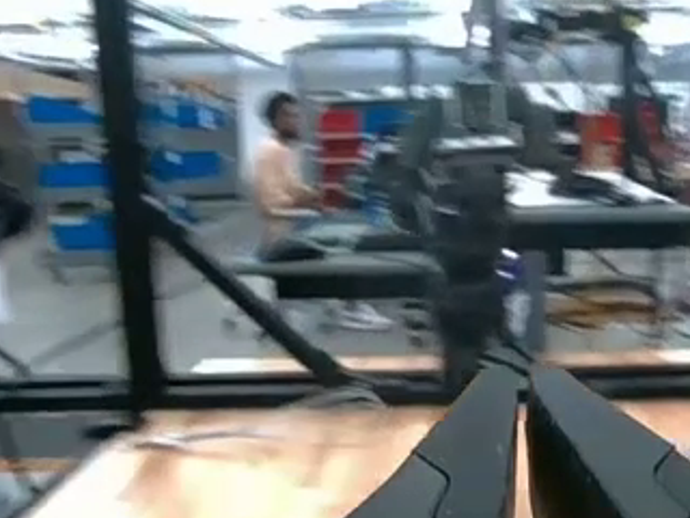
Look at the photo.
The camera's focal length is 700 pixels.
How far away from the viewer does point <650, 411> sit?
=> 0.706 m
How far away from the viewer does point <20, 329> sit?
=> 4.160 m
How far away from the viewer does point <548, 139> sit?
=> 0.578 m
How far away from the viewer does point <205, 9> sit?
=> 5.415 m
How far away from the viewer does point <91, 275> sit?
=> 5.484 m
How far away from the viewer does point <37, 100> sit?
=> 5.337 m
